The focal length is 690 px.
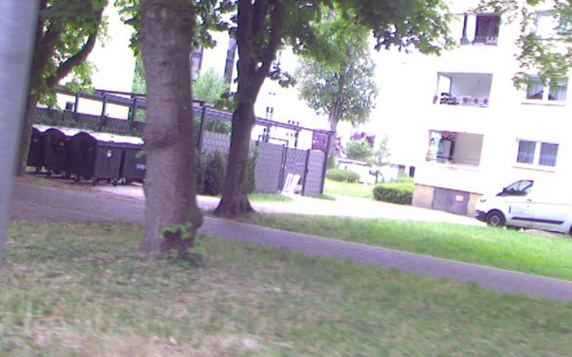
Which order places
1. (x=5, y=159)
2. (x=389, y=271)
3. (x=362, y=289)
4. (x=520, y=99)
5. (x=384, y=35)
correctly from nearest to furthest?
(x=5, y=159) → (x=362, y=289) → (x=389, y=271) → (x=384, y=35) → (x=520, y=99)

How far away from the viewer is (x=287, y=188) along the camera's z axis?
2911cm

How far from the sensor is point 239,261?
937 centimetres

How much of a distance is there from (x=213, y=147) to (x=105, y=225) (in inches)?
451

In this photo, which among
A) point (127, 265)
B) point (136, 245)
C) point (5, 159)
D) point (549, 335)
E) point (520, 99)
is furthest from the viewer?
point (520, 99)

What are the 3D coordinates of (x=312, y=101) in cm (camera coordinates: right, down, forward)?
(256, -694, 6429)

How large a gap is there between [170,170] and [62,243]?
1.94 metres

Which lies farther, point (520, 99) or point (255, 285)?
point (520, 99)

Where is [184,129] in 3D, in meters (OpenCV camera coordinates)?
(-1.14, -0.53, 7.84)

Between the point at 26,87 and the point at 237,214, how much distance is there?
1239cm

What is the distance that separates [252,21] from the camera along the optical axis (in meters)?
15.7

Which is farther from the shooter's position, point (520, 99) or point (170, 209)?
point (520, 99)

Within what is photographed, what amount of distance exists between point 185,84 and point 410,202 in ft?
84.5

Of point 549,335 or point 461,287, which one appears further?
point 461,287

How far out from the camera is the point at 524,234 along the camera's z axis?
69.2 ft

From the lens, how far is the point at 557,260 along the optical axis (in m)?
14.3

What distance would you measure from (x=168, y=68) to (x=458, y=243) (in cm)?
934

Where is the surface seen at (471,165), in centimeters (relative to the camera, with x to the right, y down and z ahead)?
(869, -58, 3175)

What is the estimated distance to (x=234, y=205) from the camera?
50.9 feet

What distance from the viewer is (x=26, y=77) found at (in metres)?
3.14

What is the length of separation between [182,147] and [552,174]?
75.0 ft

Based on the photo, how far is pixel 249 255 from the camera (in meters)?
10.2

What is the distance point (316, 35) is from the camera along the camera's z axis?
1873 cm
